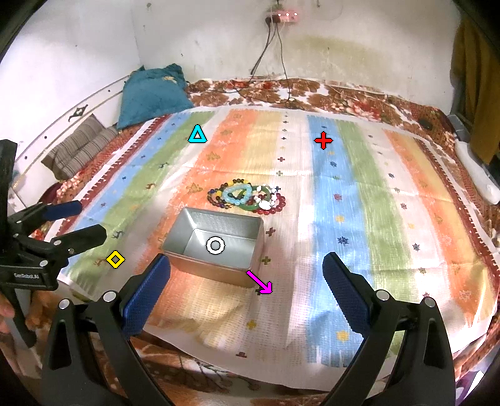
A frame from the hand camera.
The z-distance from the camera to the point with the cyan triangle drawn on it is 63.0 cm.
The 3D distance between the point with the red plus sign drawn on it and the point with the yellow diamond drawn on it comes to 65.0 cm.
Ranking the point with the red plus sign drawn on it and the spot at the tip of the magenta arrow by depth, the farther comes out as the point with the red plus sign drawn on it.
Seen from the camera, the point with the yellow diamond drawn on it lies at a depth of 31.1 cm.
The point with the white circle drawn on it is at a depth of 33.6 cm.
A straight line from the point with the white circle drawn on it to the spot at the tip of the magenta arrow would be 12.6 cm long.
